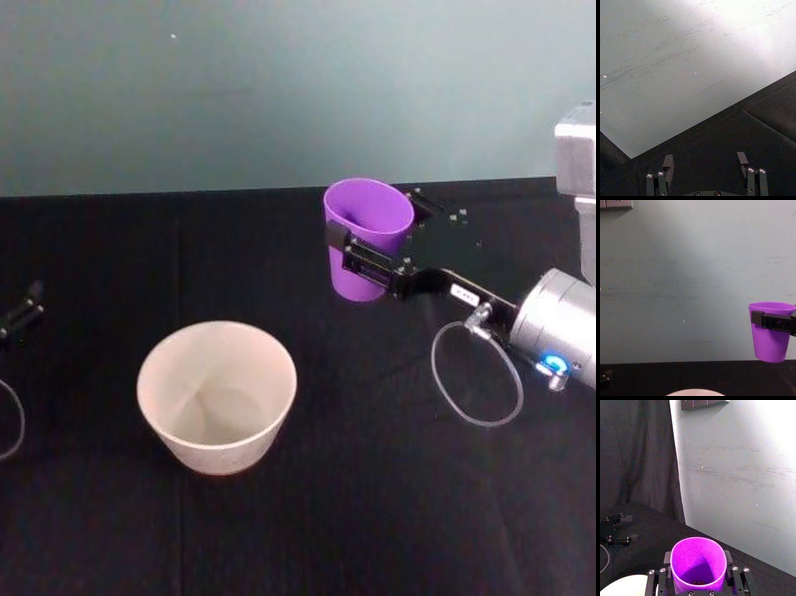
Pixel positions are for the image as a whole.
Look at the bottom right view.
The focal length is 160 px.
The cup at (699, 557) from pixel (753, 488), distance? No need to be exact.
~62 cm
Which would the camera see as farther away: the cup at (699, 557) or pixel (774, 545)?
pixel (774, 545)
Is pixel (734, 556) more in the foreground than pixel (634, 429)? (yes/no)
yes
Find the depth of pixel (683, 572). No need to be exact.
~16 cm
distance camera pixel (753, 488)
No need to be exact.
~73 cm
